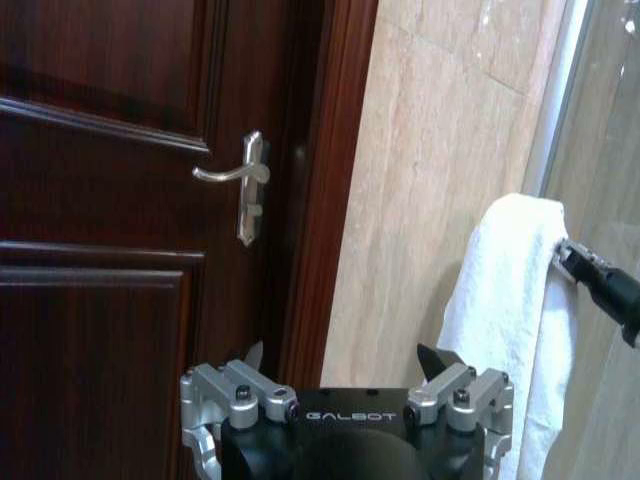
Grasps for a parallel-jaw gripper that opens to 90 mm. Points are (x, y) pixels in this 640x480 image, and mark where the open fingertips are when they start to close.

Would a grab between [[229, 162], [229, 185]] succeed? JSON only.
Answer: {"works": true}

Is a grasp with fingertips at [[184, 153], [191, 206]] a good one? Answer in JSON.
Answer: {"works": false, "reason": "off_balance"}

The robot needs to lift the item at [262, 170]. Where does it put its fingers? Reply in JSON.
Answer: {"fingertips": [[233, 158], [233, 188]]}

